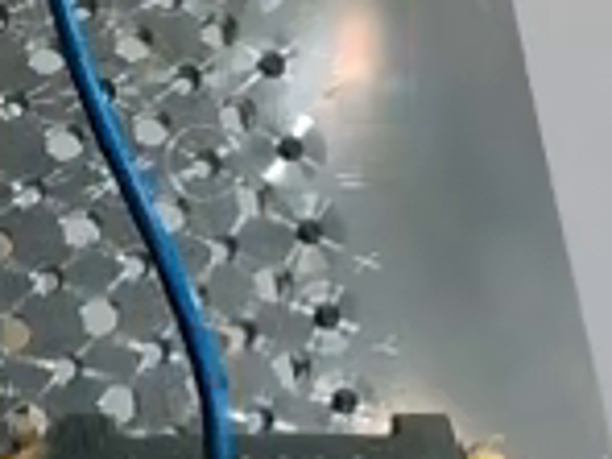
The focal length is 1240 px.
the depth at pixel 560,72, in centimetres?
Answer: 31.5
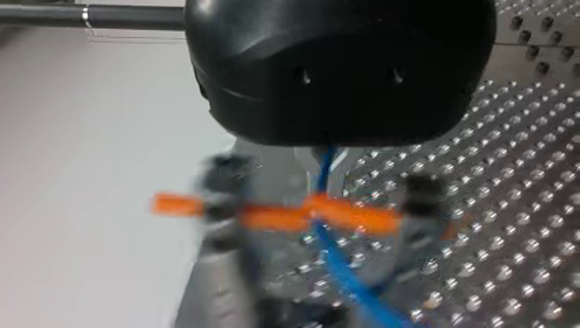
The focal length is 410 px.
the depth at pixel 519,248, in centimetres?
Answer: 24.3
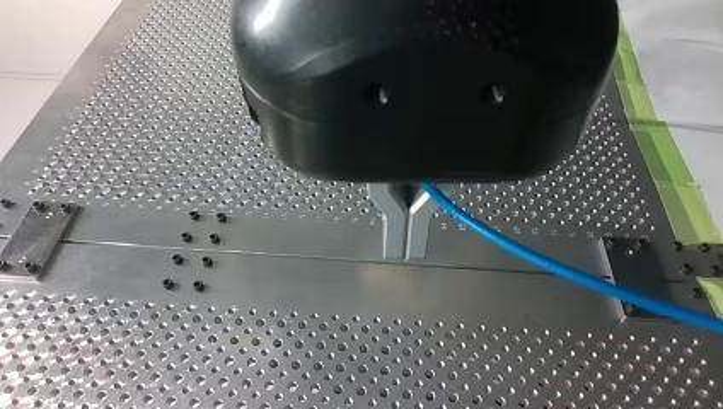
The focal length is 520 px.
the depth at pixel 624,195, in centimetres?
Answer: 61.1
